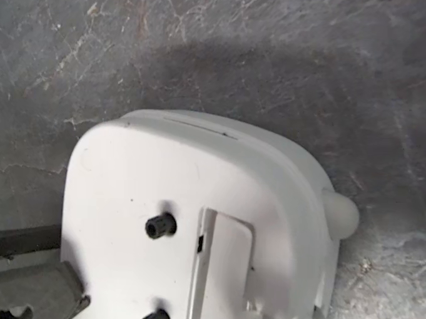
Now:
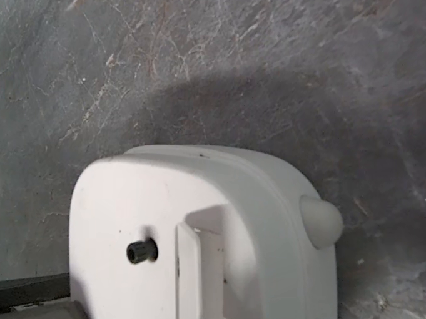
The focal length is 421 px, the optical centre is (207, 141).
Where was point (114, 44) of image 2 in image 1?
out of view
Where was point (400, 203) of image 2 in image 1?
[394, 180]
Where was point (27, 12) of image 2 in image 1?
out of view
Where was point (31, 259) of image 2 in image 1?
out of view
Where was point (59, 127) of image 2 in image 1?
[26, 74]
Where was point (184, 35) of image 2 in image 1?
out of view
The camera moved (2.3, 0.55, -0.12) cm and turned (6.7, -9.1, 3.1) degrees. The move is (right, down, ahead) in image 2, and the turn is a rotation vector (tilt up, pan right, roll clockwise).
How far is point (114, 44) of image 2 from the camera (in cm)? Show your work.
Match in image 1: out of view, so can't triangulate
Depth by eye ≈ 19.5 cm
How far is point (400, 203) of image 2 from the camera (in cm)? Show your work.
Match in image 1: (394, 180)
Lens distortion: small
With the camera's turn undone = (394, 180) rotated by (-6.7, 9.1, -3.1) degrees = (489, 223)
Parallax in x = 489 - 400 = 89 px
Pixels from centre = 489 - 207 = 282 px
Depth = (focal length · move right - pixels from centre · move ahead) / parallax = (421 · 2.3 - 282 · (-0.12)) / 89 = (968.3 - (-33.84)) / 89 = 1002.14 / 89 = 11.3 cm
